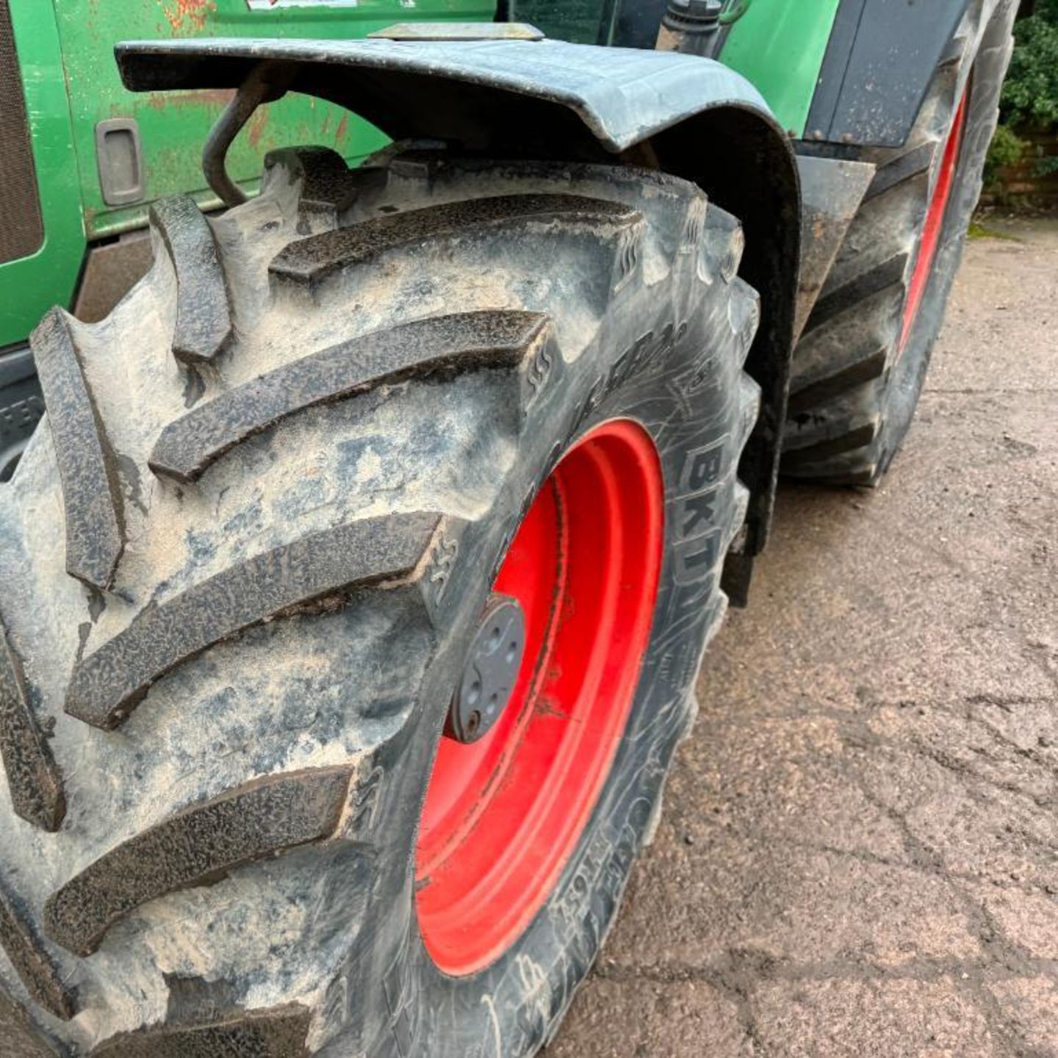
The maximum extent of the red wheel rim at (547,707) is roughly 82 cm.
